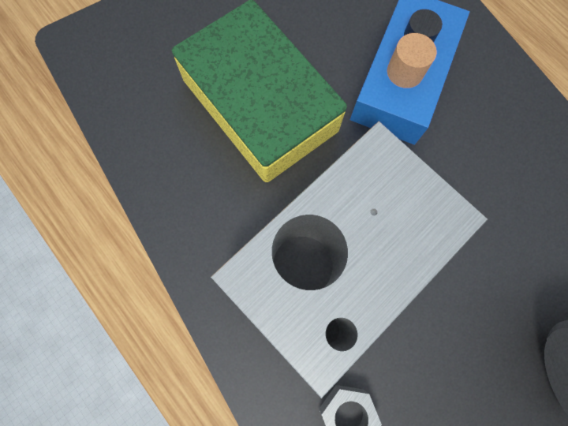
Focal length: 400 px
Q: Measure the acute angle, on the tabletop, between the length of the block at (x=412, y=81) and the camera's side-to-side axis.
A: ~67 degrees
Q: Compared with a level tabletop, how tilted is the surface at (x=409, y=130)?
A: ~90 degrees
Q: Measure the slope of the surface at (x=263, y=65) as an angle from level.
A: ~0 degrees
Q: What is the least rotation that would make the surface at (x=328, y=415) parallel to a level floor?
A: ~1 degree
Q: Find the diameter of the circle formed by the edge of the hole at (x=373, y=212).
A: ~0.4 cm
